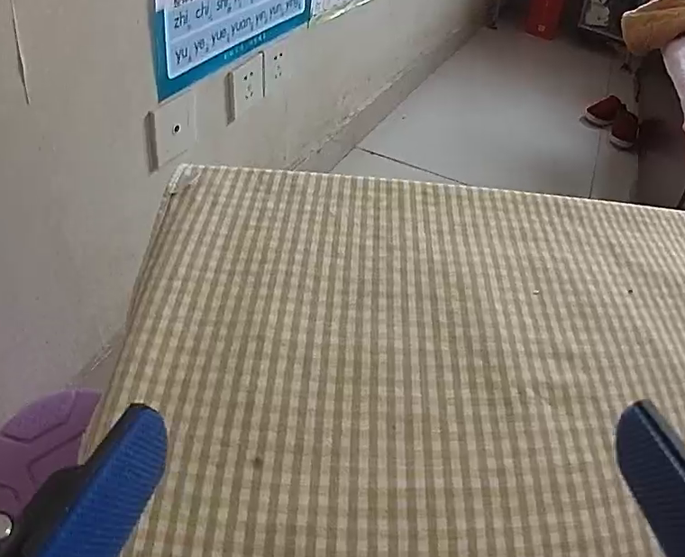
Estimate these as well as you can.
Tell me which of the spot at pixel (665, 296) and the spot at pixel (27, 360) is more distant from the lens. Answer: The spot at pixel (27, 360).
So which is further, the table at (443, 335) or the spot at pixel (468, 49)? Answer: The spot at pixel (468, 49).
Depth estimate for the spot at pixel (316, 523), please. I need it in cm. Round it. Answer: Approx. 26cm.
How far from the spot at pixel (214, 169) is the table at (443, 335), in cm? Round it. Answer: Approx. 25cm.
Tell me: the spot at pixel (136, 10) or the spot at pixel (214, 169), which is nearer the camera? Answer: The spot at pixel (214, 169).
